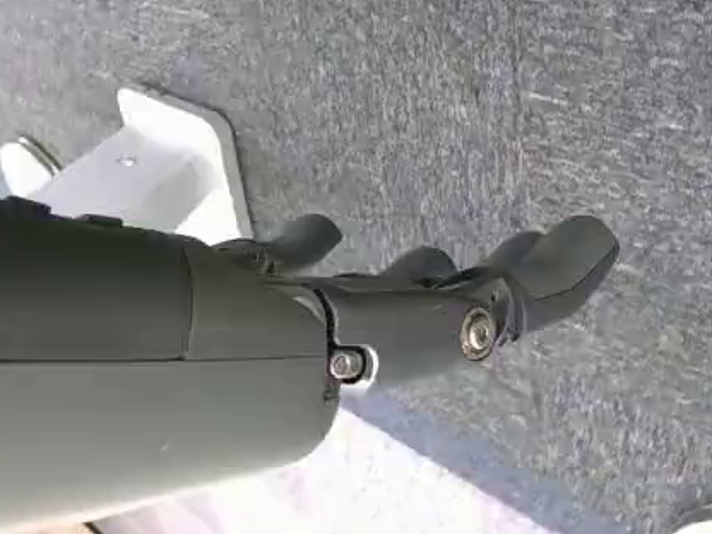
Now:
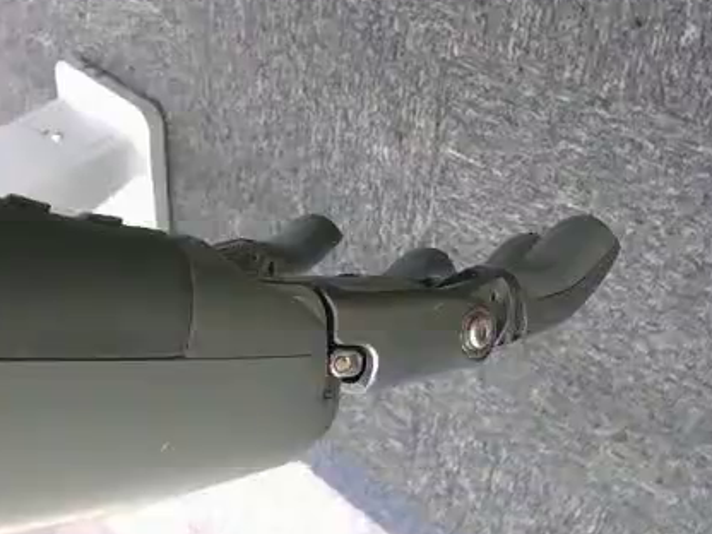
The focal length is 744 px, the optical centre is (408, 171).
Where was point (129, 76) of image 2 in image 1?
[189, 89]
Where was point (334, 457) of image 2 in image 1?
[457, 443]
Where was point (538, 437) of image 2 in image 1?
[673, 387]
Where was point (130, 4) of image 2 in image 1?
[180, 16]
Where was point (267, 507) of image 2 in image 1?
[394, 506]
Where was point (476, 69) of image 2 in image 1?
[548, 0]
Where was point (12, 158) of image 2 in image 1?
[91, 189]
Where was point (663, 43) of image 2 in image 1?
out of view
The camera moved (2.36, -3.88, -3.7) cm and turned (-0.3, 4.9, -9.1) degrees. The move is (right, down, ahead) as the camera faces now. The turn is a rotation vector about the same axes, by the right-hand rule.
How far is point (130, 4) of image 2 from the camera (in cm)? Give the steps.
In image 1: (180, 16)
Lens distortion: small
With the camera's turn undone = (180, 16) rotated by (0.3, -4.9, 9.1) degrees = (137, -33)
Shift in y = -33 - 4 = -37 px
Pixels from centre = -33 - 171 = -204 px
Depth = (focal length × move down - pixels from centre × move ahead) / shift = (744 × (-3.88) - (-204) × (-3.7)) / (-37) = (-2886.72 - 754.8) / (-37) = -3641.52 / (-37) = 98.4 cm
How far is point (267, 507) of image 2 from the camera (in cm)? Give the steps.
In image 1: (394, 506)
Lens distortion: small
With the camera's turn undone = (394, 506) rotated by (0.3, -4.9, 9.1) degrees = (277, 493)
Shift in y = 493 - 507 = -14 px
Pixels from centre = 493 - 171 = 322 px
Depth = (focal length × move down - pixels from centre × move ahead) / shift = (744 × (-3.88) - 322 × (-3.7)) / (-14) = (-2886.72 - (-1191.4)) / (-14) = -1695.32 / (-14) = 121.1 cm
